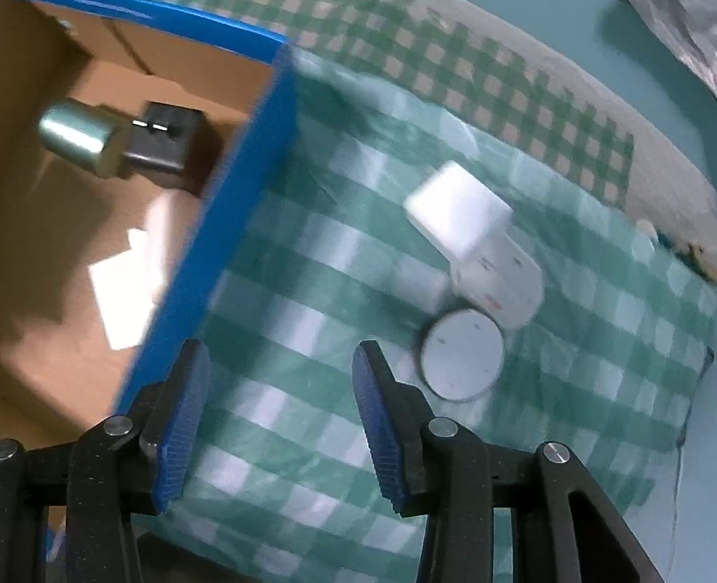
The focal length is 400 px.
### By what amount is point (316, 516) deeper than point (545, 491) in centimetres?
19.6 cm

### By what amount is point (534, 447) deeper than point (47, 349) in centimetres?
5.0 cm

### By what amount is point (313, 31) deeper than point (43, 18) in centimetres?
41.8 cm

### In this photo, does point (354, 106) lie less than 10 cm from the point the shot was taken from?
no

